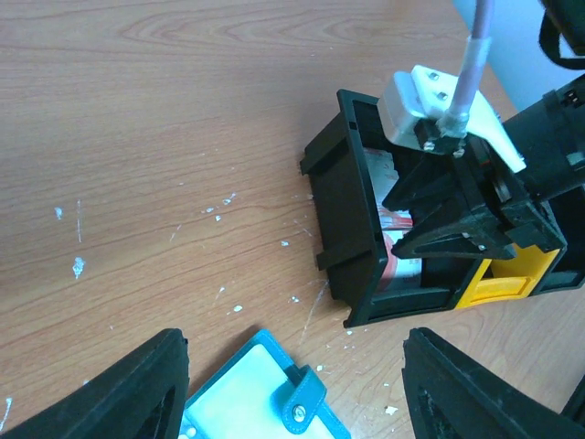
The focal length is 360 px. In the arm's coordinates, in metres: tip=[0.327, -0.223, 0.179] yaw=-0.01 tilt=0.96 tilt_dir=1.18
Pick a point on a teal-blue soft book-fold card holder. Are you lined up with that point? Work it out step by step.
Teal-blue soft book-fold card holder: pixel (259, 397)
Going straight down, the gripper lands at: (170, 370)
Error right in the picture ≈ 0.056 m
Error up in the picture ≈ -0.015 m
Picture right, in the arm's axes = (cos(yaw), sin(yaw)) = (cos(-0.01), sin(-0.01)) = (1.000, -0.010)
Picture up, in the arm's axes = (-sin(yaw), cos(yaw)) = (0.010, 1.000)
Move = error right * picture right + error up * picture up = 0.056 * (1.000, -0.010) + (-0.015) * (0.010, 1.000) = (0.056, -0.016) m
Goal = tip + move = (0.327, -0.223) + (0.056, -0.016) = (0.383, -0.239) m
Length of the move = sqrt(0.056^2 + (-0.016)^2) = 0.058 m
Lined up (within 0.02 m)? 0.058 >= 0.02, so no
